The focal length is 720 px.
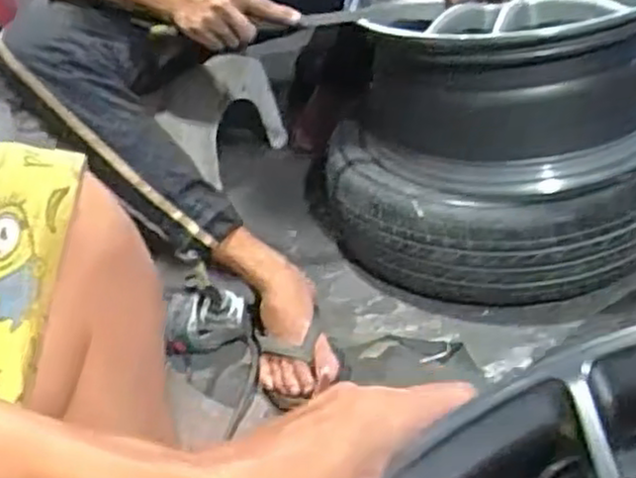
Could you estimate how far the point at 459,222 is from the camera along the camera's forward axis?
0.890 meters

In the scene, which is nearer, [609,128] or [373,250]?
[609,128]

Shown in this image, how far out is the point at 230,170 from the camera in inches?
56.31

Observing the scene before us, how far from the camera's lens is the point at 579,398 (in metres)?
0.268

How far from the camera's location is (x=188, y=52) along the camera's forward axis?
1239 mm

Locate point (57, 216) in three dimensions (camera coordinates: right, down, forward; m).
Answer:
(-0.120, -0.011, 0.341)

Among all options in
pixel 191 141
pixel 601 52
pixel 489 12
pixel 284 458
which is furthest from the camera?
pixel 191 141

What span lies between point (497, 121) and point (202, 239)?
1.298 ft

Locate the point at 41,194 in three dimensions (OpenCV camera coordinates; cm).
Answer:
(-12.7, -2.1, 33.8)

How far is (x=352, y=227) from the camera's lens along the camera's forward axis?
1022 mm

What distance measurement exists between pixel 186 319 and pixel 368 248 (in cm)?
26.7

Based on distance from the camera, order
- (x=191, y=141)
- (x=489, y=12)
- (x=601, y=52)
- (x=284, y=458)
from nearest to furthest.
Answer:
(x=284, y=458) < (x=601, y=52) < (x=489, y=12) < (x=191, y=141)

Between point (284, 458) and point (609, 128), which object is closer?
point (284, 458)

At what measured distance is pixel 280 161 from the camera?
142.0 centimetres

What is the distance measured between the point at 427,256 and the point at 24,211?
2.176ft

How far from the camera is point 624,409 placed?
0.281m

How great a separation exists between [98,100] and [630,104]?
0.636 m

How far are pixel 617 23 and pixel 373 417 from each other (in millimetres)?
657

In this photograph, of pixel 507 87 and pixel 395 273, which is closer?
pixel 507 87

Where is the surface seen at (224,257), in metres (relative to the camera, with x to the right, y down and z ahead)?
(-0.117, 0.023, 0.907)

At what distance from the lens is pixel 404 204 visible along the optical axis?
36.59 inches

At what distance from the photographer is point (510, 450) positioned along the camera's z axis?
0.946 ft

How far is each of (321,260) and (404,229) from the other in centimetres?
21.0
